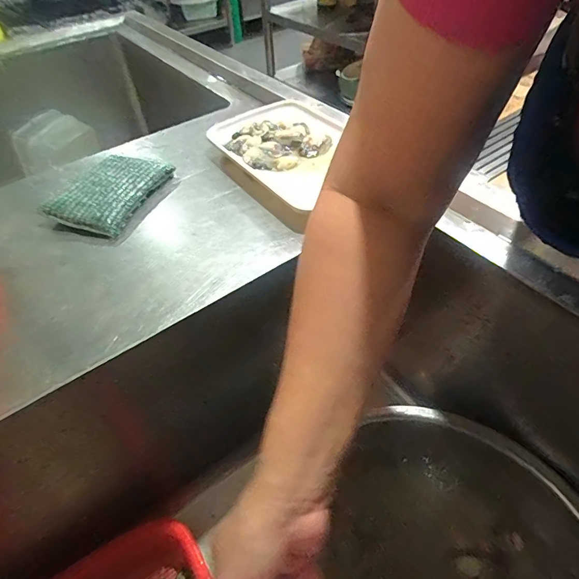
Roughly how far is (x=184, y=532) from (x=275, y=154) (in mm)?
408

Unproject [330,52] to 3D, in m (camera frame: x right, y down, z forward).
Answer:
(0.198, -1.155, 1.935)

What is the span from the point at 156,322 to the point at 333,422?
0.496ft

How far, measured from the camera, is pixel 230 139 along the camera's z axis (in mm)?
470

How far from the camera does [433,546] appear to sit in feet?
1.35

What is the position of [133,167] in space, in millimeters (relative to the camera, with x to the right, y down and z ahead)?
(-168, -132, 430)

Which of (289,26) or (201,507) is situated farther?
(289,26)

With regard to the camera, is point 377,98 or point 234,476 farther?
point 234,476

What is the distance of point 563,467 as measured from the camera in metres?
0.42

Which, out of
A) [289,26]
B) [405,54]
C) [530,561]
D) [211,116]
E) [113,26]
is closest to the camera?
[405,54]

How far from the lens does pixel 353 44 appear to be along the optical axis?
6.301 feet

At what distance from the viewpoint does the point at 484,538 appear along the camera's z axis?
1.349ft

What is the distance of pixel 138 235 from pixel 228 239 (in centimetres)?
8.8

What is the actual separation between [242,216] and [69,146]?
0.57 m

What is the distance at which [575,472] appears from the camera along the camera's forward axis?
1.364 ft

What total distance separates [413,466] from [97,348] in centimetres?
36.6

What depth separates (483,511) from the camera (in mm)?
425

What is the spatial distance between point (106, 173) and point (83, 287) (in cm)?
14.7

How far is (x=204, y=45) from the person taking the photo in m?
2.46

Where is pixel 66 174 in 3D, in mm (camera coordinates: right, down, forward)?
(-252, -130, 450)

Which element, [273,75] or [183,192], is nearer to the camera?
[183,192]

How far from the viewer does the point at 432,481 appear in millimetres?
447

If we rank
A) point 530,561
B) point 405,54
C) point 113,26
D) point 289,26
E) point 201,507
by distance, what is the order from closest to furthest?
point 405,54 < point 530,561 < point 201,507 < point 113,26 < point 289,26
